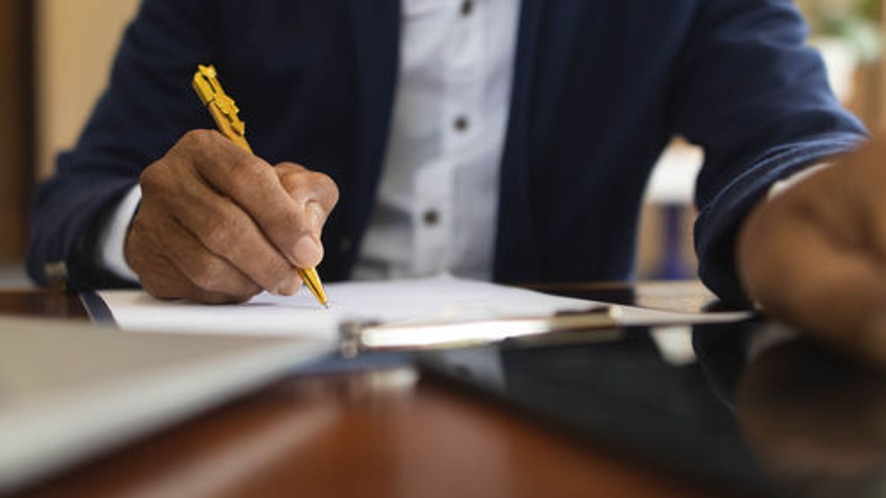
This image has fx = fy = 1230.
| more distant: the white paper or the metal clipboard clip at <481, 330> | the white paper |
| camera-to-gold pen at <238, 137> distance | 612 mm |
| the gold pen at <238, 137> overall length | 136 mm |
